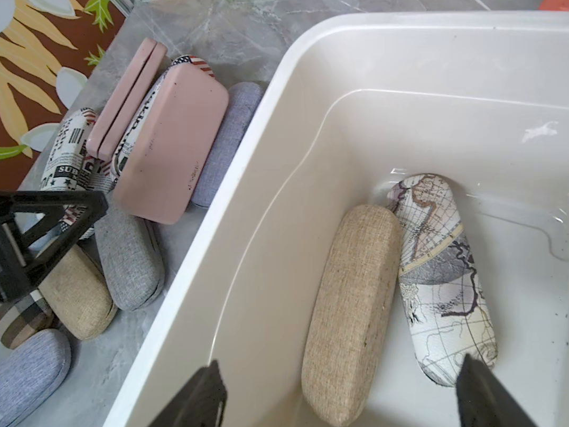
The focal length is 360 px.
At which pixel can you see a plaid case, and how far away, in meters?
(17, 320), 0.471 meters

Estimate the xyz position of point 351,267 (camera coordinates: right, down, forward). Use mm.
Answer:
(55, 40, 286)

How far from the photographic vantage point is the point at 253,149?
213 millimetres

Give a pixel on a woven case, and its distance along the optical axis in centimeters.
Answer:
[351,312], 27.4 centimeters

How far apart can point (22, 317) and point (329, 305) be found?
15.33 inches

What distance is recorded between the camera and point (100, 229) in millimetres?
473

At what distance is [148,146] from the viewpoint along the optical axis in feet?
1.27

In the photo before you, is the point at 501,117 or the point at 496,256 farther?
the point at 496,256

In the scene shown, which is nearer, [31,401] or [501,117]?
[501,117]

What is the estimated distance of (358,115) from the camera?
0.896 feet

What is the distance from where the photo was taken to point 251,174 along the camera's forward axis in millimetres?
215

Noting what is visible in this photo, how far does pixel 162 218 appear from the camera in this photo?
412 millimetres

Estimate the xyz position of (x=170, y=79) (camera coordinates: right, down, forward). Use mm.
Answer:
(-120, -136, 392)

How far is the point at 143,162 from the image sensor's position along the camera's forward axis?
385 millimetres

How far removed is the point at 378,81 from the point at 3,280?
27.6 cm

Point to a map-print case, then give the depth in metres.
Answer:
(444, 274), 0.267 metres

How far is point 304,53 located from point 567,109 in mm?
163

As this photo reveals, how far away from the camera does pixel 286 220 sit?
25.0 cm

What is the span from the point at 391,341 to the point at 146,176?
0.935 ft

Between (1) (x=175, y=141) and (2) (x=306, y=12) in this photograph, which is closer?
(1) (x=175, y=141)

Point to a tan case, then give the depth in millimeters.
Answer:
(77, 301), 439 millimeters
